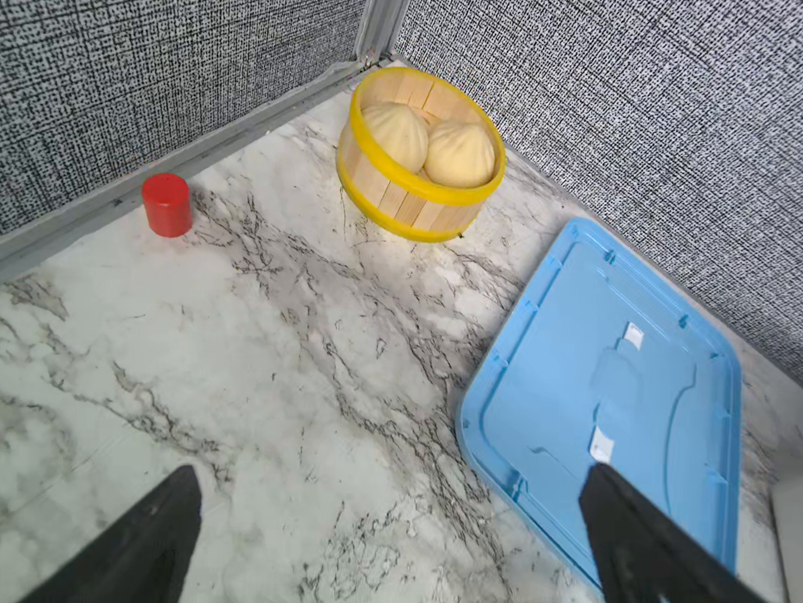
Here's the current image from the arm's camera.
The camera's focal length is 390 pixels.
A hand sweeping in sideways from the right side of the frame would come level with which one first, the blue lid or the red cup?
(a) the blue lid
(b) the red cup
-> a
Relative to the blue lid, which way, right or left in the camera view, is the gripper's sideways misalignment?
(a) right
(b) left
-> b
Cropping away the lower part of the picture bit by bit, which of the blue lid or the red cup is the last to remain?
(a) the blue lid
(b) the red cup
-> b
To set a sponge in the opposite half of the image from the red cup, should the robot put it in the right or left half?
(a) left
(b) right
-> b
